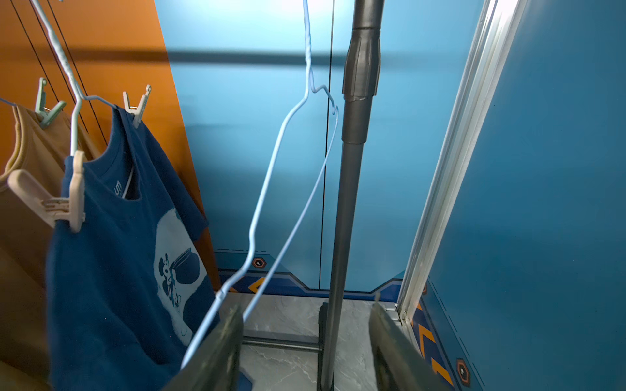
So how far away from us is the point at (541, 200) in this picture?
30 centimetres.

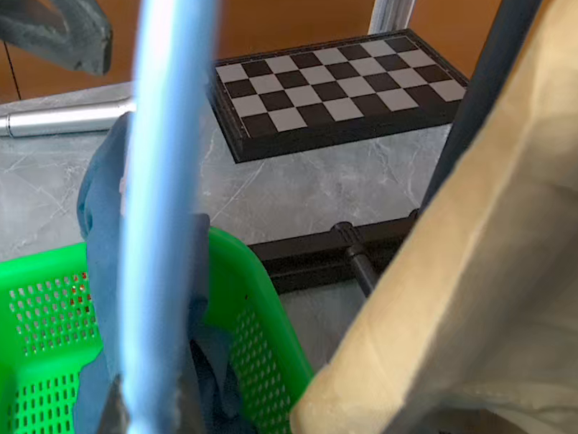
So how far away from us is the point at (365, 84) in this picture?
66 centimetres.

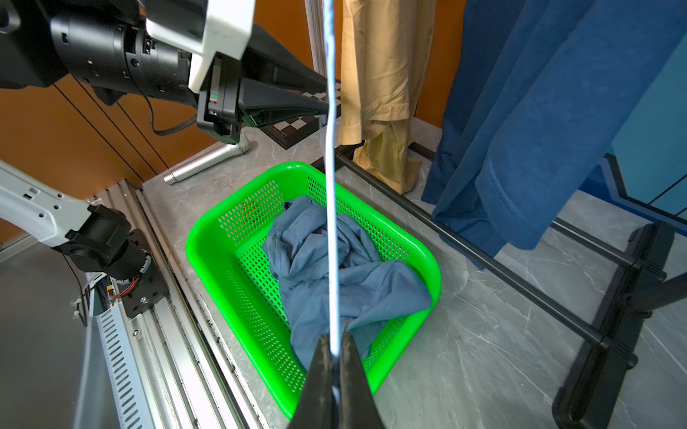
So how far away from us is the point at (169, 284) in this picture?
47 centimetres.

